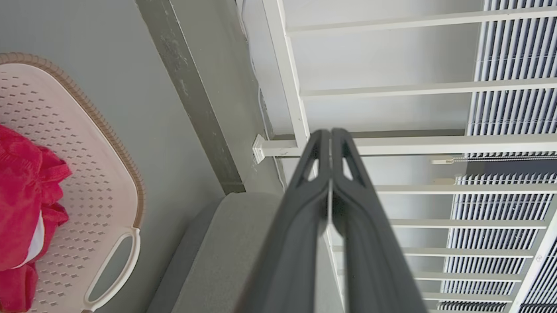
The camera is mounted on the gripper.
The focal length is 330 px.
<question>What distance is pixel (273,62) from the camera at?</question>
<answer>~41.6 in</answer>
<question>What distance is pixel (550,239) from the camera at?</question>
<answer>~39.3 in</answer>
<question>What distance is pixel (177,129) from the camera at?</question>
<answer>~31.2 in</answer>
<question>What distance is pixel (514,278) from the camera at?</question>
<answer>~46.7 in</answer>
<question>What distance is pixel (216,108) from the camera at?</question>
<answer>~32.3 in</answer>
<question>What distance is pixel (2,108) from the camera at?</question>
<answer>~15.9 in</answer>
